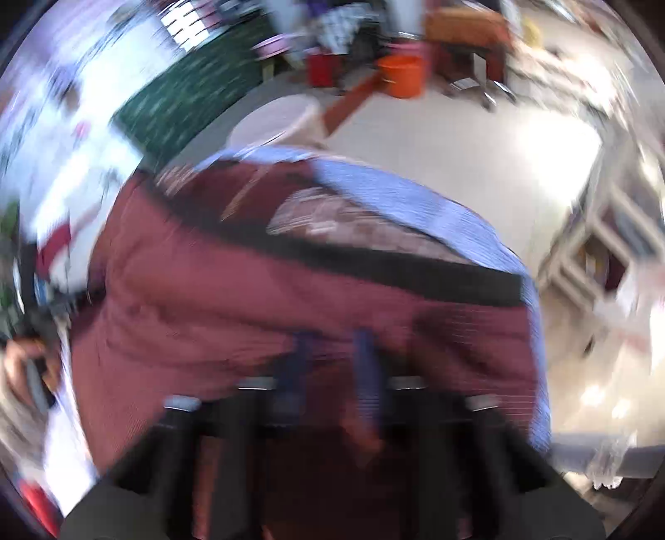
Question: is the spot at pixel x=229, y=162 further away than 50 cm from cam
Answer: no

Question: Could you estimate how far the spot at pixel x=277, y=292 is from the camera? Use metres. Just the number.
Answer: 0.113

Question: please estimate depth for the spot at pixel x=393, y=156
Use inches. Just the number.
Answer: 44.4

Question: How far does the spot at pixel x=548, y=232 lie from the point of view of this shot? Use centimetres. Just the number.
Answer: 70.9

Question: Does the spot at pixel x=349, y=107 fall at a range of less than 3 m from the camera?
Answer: yes

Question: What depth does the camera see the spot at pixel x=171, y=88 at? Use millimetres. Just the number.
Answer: 1450

